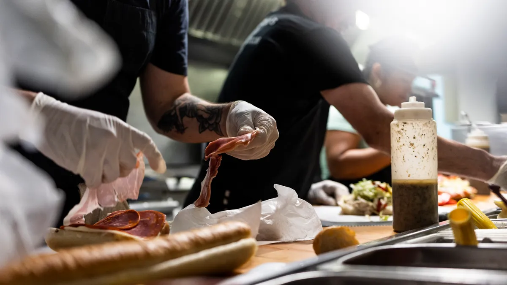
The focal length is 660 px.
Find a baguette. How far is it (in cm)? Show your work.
Position in the image: (91, 236)
Edge pixels: (45, 239), (169, 230)
Size in the image = √((169 - 45)² + (239 - 230)²) = 124 px
True size ≈ 16.8 cm
Depth = focal length × true size / size in the image = 660 × 16.8 / 124 = 89.4 cm
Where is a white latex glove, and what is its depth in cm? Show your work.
Position in the image: (91, 142)
Edge pixels: (33, 111), (164, 171)
Size in the image = √((164 - 33)² + (171 - 111)²) = 144 px
True size ≈ 23.8 cm
Depth = focal length × true size / size in the image = 660 × 23.8 / 144 = 109.1 cm
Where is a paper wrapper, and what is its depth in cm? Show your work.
Position in the image: (261, 218)
Edge pixels: (175, 218), (317, 218)
Size in the image = 317 - 175 = 142 px
True size ≈ 22.1 cm
Depth = focal length × true size / size in the image = 660 × 22.1 / 142 = 102.7 cm
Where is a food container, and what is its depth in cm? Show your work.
Position in the image: (414, 166)
Edge pixels: (413, 97), (414, 229)
Size in the image = √((414 - 413)² + (229 - 97)²) = 132 px
True size ≈ 21.5 cm
Depth = focal length × true size / size in the image = 660 × 21.5 / 132 = 107.5 cm
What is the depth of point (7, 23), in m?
0.96
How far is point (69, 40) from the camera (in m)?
1.00
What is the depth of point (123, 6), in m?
1.35
